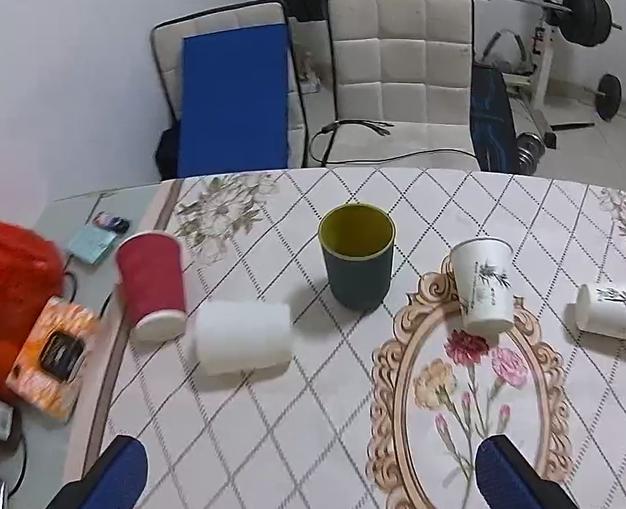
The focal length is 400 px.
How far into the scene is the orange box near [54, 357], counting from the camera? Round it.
about 39 cm

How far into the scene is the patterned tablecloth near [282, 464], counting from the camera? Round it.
about 34 cm

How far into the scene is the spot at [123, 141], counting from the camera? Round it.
about 94 cm

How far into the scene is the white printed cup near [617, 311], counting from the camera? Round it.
about 34 cm

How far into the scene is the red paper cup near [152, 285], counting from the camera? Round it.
about 41 cm

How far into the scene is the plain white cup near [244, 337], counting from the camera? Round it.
about 37 cm

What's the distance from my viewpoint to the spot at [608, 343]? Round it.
about 37 cm

